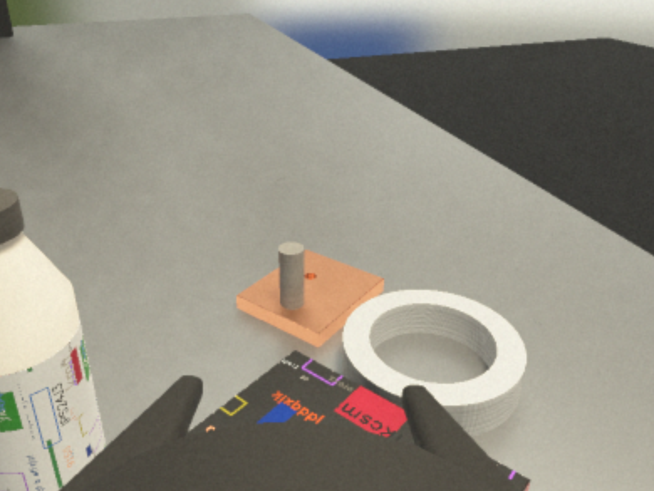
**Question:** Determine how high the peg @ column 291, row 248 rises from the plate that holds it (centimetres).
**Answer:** 4 cm.

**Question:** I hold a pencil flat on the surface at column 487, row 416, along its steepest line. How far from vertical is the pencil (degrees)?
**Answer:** 0 deg.

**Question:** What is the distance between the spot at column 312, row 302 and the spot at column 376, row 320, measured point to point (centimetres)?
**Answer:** 6 cm.

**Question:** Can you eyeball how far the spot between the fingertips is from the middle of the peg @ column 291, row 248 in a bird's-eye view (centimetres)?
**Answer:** 23 cm.

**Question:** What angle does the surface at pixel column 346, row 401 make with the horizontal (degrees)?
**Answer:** 0 deg.

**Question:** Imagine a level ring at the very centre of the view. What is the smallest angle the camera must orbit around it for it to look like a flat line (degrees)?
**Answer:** 30 deg.

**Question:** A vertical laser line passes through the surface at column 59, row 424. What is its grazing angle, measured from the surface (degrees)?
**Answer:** 0 deg.

